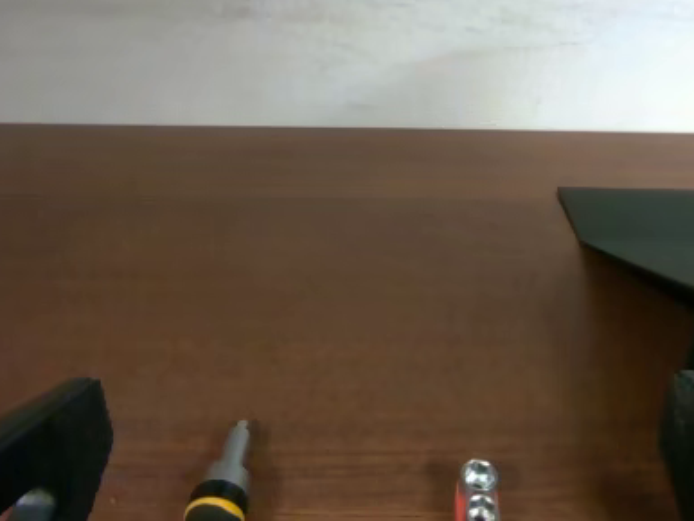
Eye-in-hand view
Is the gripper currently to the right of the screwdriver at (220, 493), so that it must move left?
yes

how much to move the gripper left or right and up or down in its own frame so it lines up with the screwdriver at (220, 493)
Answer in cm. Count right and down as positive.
[-7, 14]

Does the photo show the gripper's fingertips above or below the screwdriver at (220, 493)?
above

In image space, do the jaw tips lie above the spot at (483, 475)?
yes

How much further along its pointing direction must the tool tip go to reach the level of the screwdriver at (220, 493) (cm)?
9

